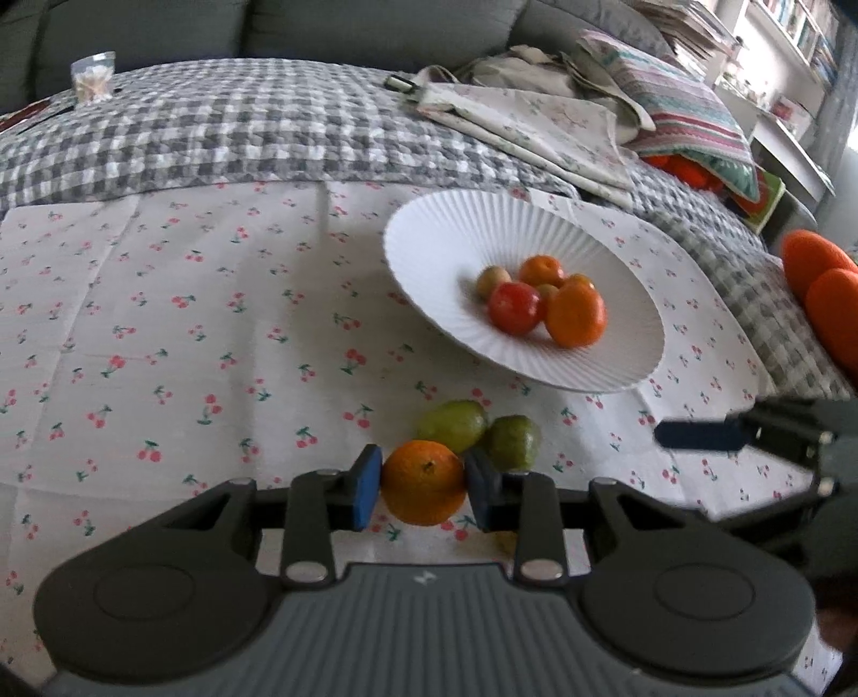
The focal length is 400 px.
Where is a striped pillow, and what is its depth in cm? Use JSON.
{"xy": [695, 126], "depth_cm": 49.2}
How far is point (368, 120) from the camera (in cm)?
37.4
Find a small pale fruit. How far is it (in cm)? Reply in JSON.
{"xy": [493, 276], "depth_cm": 27.2}
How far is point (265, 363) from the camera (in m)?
0.214
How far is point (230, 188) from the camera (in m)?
0.319
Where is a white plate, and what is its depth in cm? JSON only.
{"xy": [442, 238], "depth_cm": 29.2}
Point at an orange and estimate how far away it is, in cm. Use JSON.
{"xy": [421, 475], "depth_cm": 12.9}
